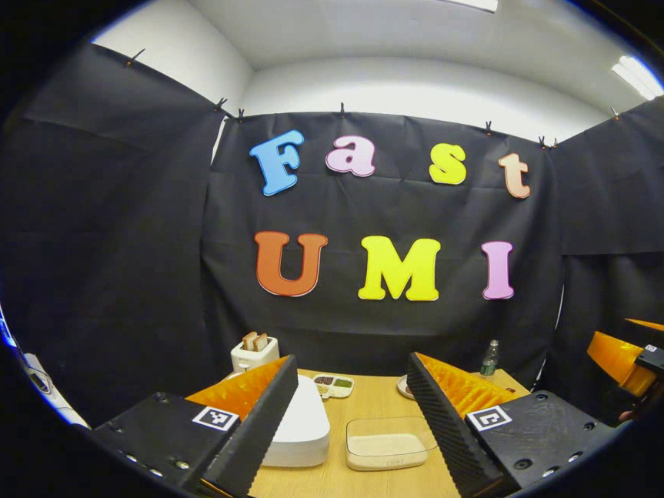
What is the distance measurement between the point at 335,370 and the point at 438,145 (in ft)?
4.004

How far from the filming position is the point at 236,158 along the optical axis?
1.072 meters

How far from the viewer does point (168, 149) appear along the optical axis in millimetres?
766

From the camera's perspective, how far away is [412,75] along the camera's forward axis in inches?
41.68

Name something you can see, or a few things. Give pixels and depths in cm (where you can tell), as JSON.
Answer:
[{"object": "divided seasoning tray", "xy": [333, 385], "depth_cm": 74.9}, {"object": "water bottle", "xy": [488, 358]}, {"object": "white toaster", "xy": [251, 358], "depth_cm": 67.3}, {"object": "white rice cooker", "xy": [300, 432]}]

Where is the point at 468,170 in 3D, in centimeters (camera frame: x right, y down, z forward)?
(59.8, -40.6, 92.1)

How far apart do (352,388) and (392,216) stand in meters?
0.772

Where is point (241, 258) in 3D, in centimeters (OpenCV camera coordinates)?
(-39.6, 4.5, 102.4)

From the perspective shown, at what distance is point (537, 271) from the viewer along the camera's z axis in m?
0.764

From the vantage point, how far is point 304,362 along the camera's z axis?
36.48 inches

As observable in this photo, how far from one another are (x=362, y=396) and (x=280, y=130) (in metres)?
1.335

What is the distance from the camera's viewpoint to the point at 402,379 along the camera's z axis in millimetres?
742

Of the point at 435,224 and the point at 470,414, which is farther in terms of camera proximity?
the point at 435,224

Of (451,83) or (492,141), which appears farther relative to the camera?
(451,83)

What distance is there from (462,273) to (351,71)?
1.416m

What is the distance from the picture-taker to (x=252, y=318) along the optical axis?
982mm

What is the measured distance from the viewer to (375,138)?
40.14 inches

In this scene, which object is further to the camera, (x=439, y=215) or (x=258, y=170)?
(x=258, y=170)
